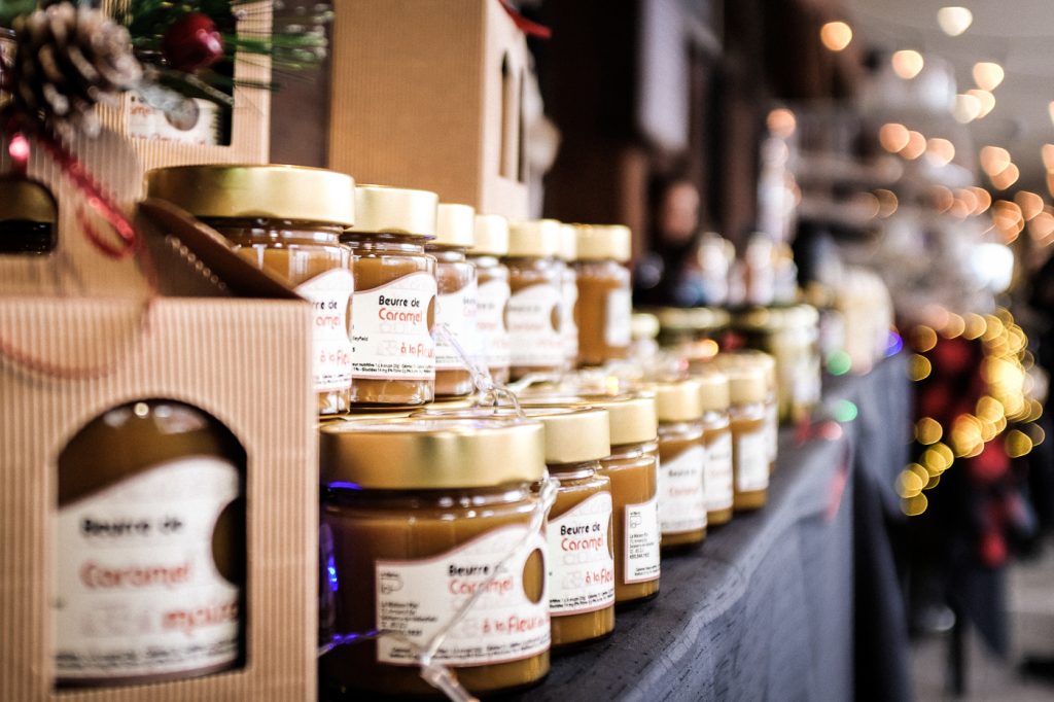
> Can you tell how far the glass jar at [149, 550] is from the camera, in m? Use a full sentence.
The glass jar at [149, 550] appears at a camera distance of 0.454 m.
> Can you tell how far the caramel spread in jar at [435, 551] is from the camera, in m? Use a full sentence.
The caramel spread in jar at [435, 551] appears at a camera distance of 0.520 m.
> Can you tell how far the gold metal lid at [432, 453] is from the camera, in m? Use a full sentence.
The gold metal lid at [432, 453] appears at a camera distance of 0.528 m.
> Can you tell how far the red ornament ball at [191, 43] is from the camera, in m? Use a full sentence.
The red ornament ball at [191, 43] appears at a camera distance of 0.538 m.
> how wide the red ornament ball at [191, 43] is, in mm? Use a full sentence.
For the red ornament ball at [191, 43], the width is 20 mm.
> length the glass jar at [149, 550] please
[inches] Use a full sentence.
Measured along its longest side, the glass jar at [149, 550] is about 3.2 in.
